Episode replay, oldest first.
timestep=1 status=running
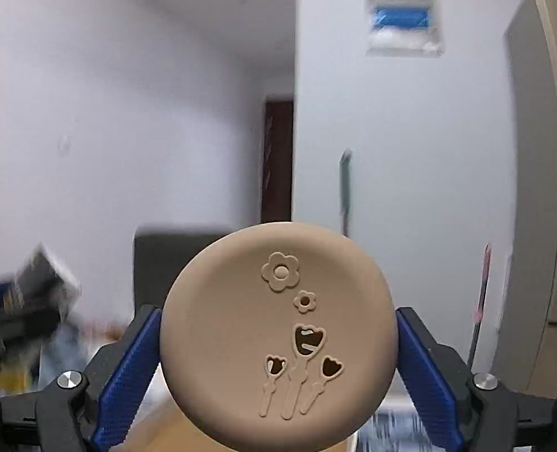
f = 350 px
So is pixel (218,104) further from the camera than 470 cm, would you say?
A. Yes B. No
B

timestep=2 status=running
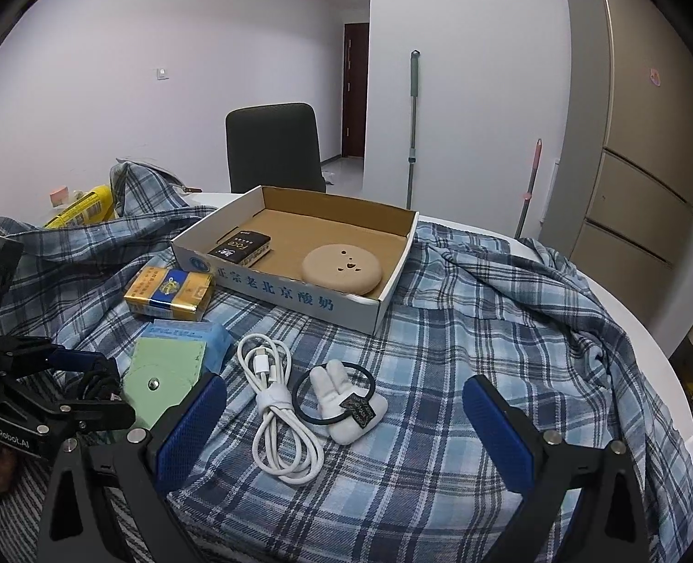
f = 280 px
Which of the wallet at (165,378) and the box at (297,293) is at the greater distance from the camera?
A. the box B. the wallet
A

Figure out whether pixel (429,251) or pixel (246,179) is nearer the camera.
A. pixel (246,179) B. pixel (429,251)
B

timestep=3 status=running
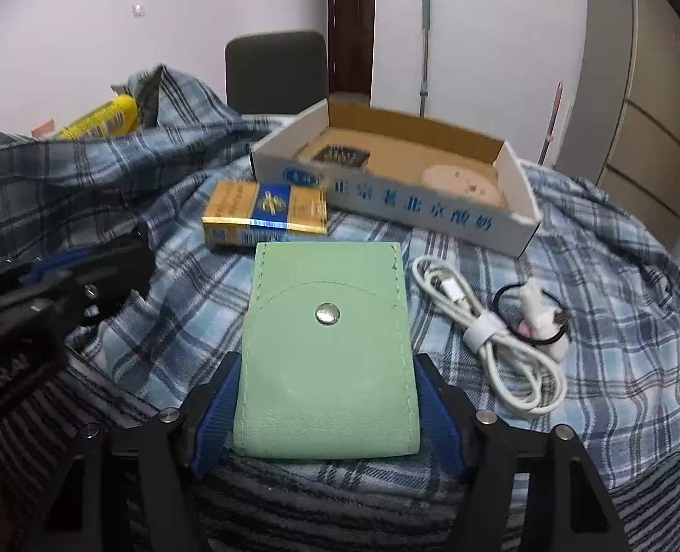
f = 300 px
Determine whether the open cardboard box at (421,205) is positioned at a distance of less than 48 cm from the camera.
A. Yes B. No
A

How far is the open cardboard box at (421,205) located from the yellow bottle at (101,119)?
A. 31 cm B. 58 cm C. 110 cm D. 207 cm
A

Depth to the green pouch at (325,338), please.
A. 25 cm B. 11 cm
B

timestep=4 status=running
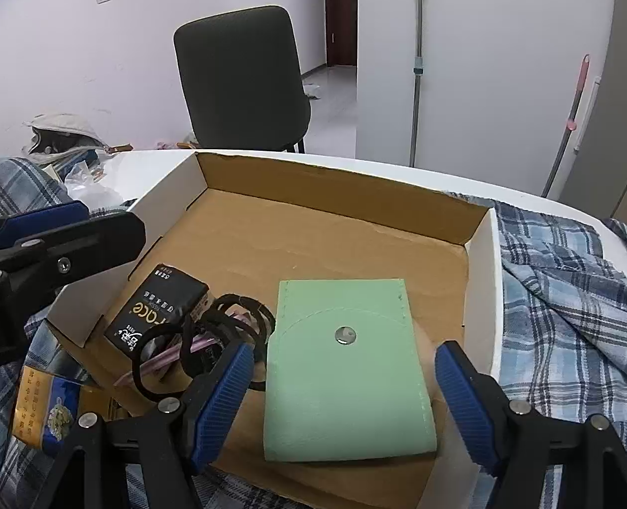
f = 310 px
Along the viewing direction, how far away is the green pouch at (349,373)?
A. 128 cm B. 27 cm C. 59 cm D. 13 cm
D

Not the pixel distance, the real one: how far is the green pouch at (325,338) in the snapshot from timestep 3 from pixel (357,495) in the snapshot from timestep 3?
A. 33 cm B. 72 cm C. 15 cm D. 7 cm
D

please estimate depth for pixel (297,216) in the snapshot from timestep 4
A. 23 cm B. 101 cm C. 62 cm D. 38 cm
A

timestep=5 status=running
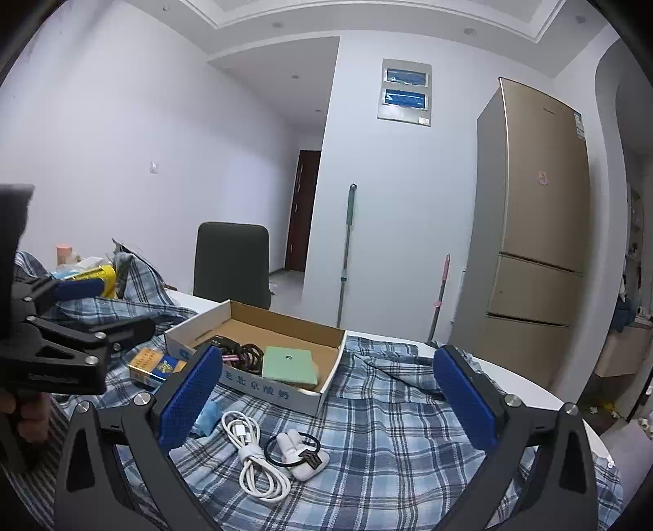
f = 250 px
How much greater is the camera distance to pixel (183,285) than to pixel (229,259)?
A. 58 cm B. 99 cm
B

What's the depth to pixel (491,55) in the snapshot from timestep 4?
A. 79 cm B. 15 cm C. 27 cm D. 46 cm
A

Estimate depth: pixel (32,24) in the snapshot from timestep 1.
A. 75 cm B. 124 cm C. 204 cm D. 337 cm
B

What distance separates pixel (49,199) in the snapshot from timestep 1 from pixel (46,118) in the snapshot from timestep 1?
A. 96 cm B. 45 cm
B

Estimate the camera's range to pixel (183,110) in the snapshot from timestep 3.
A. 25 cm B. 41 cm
A

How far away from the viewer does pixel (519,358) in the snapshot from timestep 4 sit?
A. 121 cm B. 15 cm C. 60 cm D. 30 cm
B

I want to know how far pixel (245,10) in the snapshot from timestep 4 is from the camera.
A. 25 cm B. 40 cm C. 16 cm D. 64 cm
D

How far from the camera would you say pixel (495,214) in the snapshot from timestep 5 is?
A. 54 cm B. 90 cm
B

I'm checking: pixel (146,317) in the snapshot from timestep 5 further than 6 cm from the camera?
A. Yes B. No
A

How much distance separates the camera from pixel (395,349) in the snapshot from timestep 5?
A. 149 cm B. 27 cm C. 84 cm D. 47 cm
D

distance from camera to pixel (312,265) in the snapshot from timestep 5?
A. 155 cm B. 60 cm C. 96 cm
A

